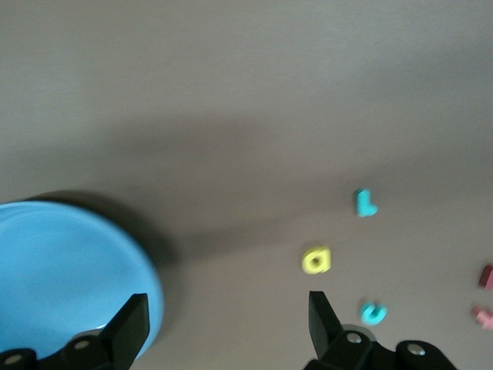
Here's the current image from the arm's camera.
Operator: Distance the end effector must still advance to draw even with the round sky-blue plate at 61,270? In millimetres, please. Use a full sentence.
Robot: To be level with the round sky-blue plate at 61,270, the gripper must still advance 123 mm.
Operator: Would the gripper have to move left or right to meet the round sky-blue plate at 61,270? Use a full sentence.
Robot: Relative to the gripper, the round sky-blue plate at 61,270 is on the left.
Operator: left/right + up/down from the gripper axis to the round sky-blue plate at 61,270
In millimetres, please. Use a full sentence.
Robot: The alignment correction needed for the round sky-blue plate at 61,270 in the end effector's frame is 174 mm left and 29 mm down.
